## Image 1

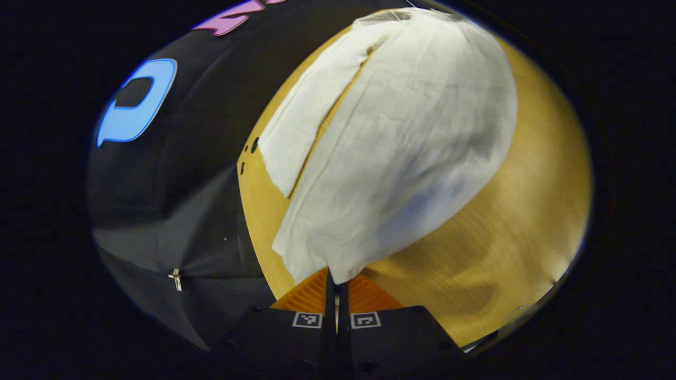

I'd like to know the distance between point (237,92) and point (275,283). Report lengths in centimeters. Roughly 55.1 centimeters in a straight line.
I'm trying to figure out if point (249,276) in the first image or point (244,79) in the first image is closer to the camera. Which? Point (244,79) in the first image is nearer the lens.
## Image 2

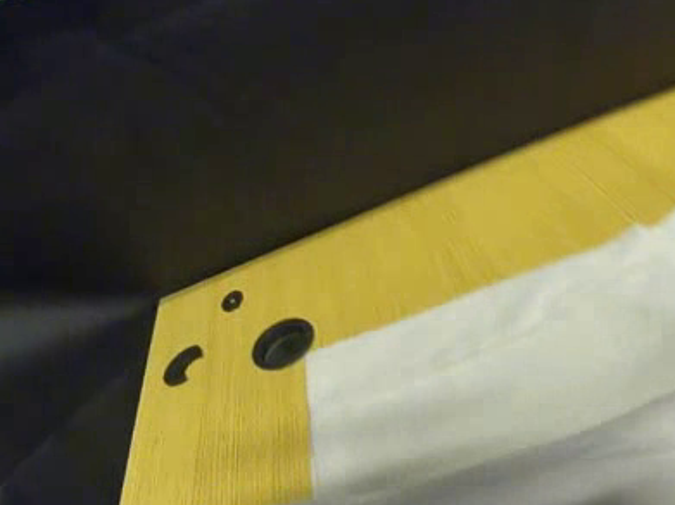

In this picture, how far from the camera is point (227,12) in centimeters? Somewhere near 30.8 centimeters.
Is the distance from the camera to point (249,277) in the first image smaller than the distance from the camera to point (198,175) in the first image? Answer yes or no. no
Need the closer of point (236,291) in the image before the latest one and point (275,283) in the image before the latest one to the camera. Should be point (275,283) in the image before the latest one.
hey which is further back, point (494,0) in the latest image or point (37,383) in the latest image Point (37,383) in the latest image sits farther back.
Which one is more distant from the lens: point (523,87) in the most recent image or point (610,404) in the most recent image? The farther one is point (523,87) in the most recent image.
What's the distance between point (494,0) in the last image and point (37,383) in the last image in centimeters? Just about 56.9 centimeters.
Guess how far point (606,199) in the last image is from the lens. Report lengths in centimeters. 40.8 centimeters.
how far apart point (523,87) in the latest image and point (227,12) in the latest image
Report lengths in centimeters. roughly 24.7 centimeters
